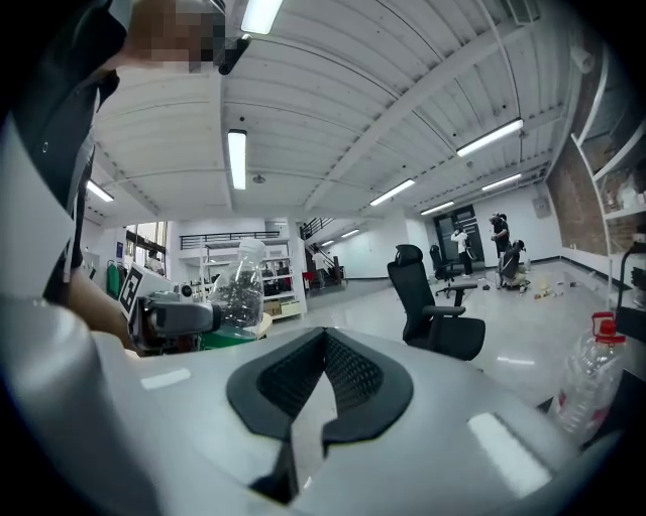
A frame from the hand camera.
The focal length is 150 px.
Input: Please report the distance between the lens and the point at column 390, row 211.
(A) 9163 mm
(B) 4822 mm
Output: (B) 4822 mm
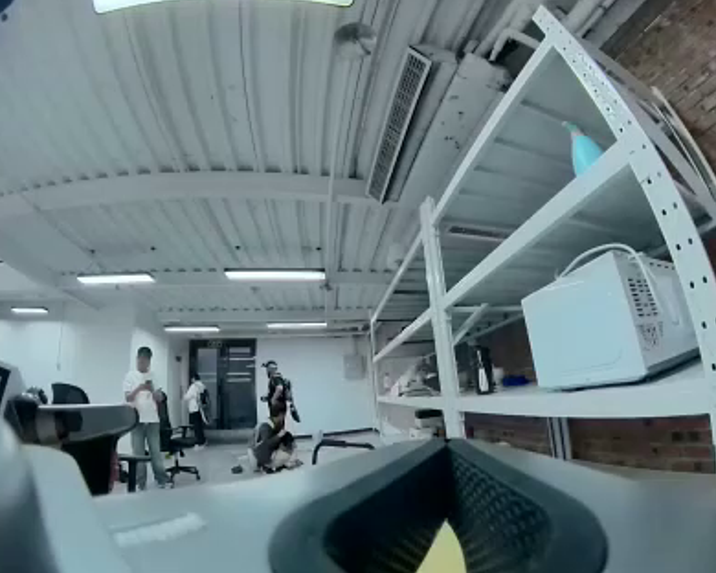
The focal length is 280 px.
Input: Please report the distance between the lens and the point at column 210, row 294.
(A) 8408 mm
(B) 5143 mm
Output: (B) 5143 mm
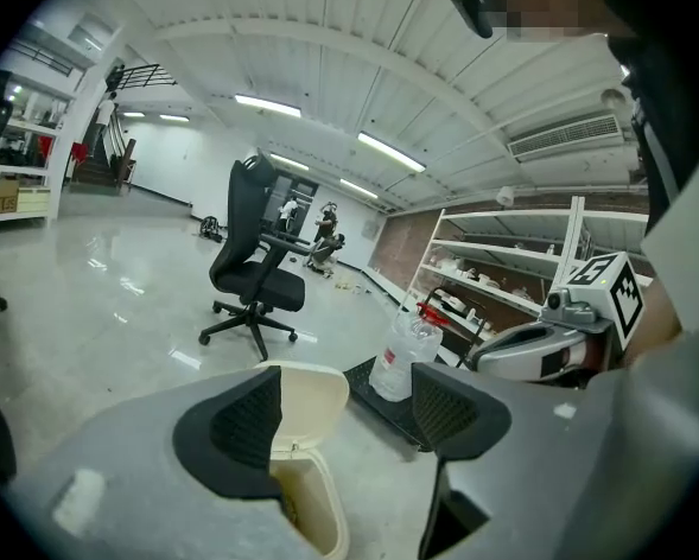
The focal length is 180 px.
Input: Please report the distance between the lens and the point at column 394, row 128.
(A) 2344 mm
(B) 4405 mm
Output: (A) 2344 mm
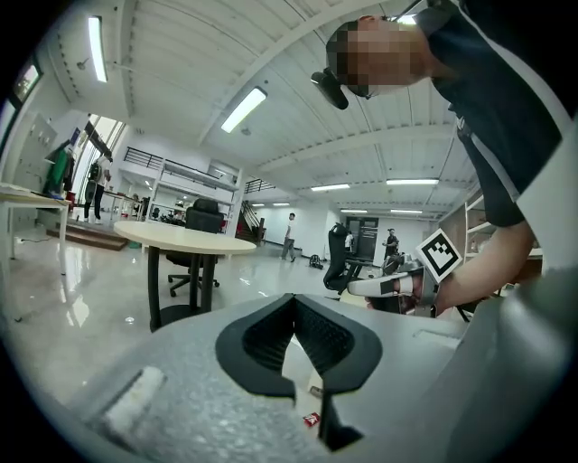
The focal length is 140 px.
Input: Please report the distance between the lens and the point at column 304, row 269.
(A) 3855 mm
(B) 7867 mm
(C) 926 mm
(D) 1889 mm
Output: (A) 3855 mm
